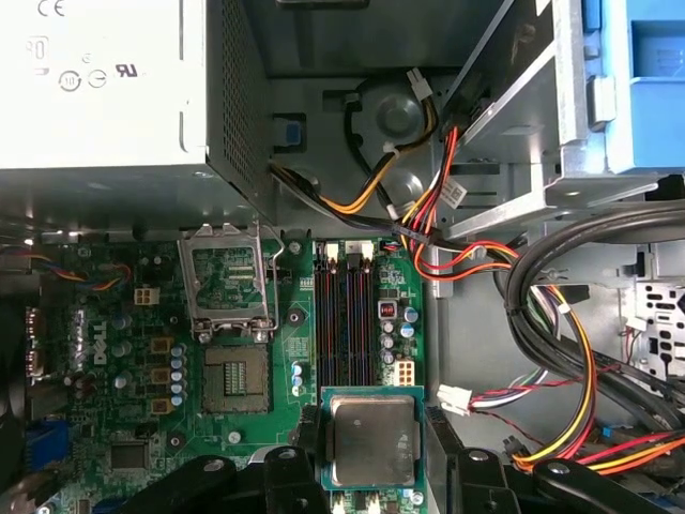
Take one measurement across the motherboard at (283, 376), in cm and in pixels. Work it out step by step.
Actual size ≈ 23.6 cm
Edges: (36, 376), (423, 376)
Size in the image = 423 − 36 = 387 px
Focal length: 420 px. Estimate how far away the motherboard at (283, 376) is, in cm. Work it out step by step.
Depth = focal length × actual size / size in the image = 420 × 23.6 / 387 = 25.6 cm
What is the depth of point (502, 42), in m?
0.177
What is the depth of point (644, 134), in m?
0.116
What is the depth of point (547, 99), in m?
0.170
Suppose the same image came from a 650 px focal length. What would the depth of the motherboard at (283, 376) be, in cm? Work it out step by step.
Depth = focal length × actual size / size in the image = 650 × 23.6 / 387 = 39.6 cm
